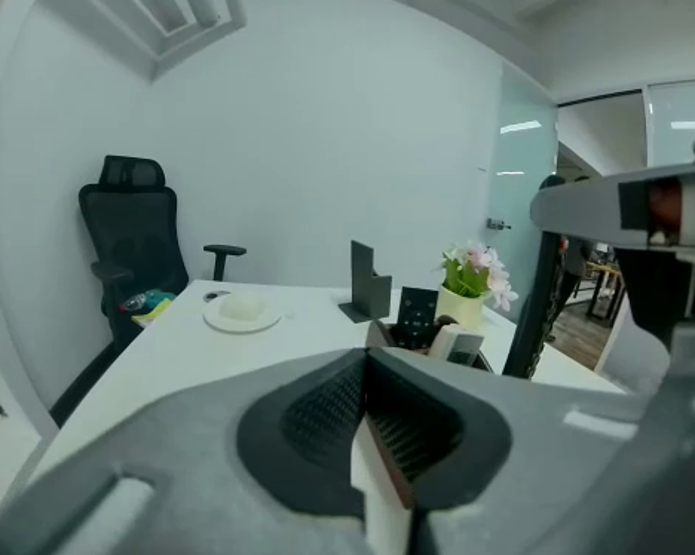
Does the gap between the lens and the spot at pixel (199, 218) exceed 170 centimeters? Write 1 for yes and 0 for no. 0
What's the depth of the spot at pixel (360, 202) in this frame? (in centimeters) 126.8 centimeters
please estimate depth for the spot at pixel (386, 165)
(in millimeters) 1222 millimeters
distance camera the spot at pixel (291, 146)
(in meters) 1.085 meters
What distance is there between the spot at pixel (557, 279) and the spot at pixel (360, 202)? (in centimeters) 124.9 centimeters
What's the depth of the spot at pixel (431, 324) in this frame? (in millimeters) 239 millimeters
